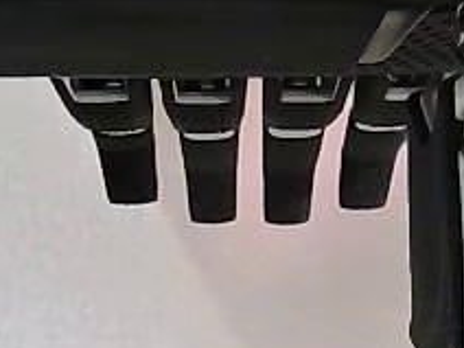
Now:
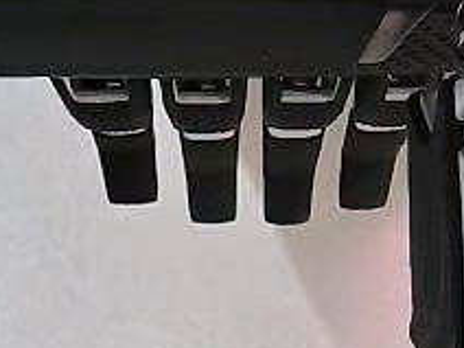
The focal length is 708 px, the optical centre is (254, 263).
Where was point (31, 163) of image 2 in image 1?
out of view
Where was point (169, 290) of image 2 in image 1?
out of view
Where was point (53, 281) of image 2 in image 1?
out of view
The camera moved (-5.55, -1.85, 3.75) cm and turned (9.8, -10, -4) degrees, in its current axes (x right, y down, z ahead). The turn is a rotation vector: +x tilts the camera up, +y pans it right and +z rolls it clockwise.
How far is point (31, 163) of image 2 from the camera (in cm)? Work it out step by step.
Match in image 1: out of view, so can't triangulate
Depth ~ 71.5 cm
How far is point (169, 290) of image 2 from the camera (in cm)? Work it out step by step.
Match in image 1: out of view, so can't triangulate
Depth ~ 73.9 cm
